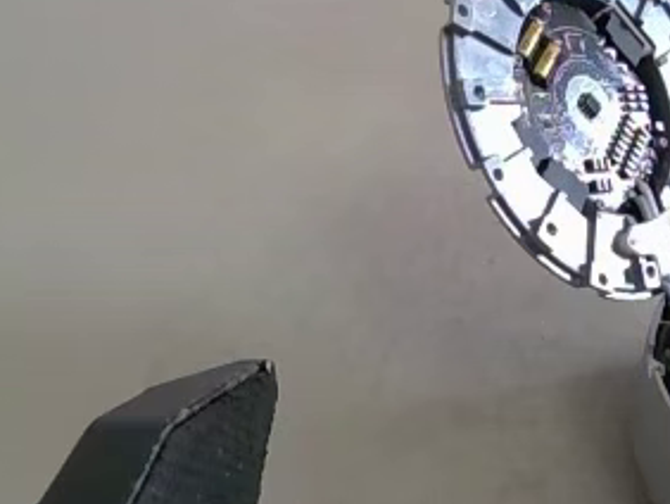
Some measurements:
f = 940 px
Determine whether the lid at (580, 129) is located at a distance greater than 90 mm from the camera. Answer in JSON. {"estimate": true}
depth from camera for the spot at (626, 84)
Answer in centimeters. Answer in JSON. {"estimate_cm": 20.2}
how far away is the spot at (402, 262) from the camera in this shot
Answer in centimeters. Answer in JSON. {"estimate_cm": 25.5}
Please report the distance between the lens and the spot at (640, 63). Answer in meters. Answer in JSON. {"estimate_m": 0.204}
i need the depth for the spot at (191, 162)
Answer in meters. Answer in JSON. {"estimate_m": 0.291}
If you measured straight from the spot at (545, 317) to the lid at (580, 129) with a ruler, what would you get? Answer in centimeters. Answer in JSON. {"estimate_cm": 6.3}
